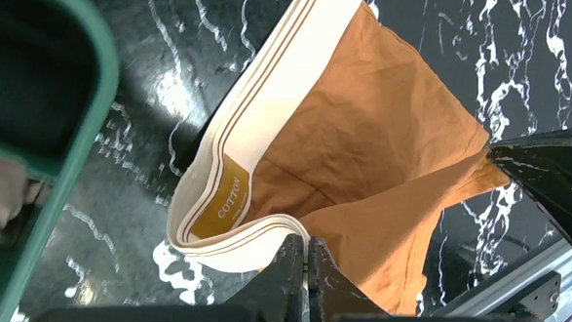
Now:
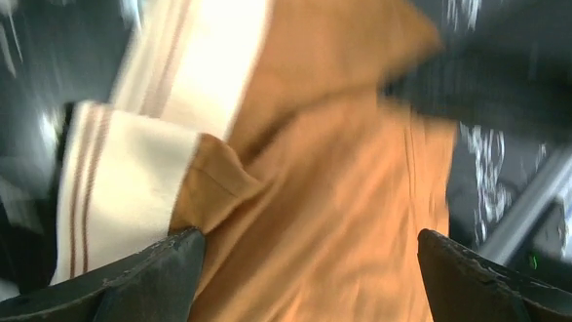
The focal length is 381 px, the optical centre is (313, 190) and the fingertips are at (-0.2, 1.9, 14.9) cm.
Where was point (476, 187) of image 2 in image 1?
[476, 249]
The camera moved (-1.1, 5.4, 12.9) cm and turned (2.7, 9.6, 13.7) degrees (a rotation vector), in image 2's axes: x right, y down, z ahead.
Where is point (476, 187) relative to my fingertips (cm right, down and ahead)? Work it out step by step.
In image 1: (476, 249)
Lens distortion: small
With the camera's turn undone = (476, 249) rotated by (-2.7, -9.6, -13.7) degrees = (417, 232)
Shift in x = 417 − 476 = -59 px
Pixels from centre = 417 − 313 = 104 px
Depth = (focal length × move right − pixels from centre × move ahead) / shift = (381 × (-1.1) − 104 × 12.9) / (-59) = (-419.1 − 1341.6) / (-59) = -1760.7 / (-59) = 29.8 cm
Right of the camera ≈ 12.9 cm
Down from the camera ≈ -0.2 cm
From the fingertips = (right, down, depth) − fingertips = (12.9, -0.2, 29.8) − (-0.2, 1.9, 14.9) = (13.1, -2.1, 14.9) cm
Between the fingers? no
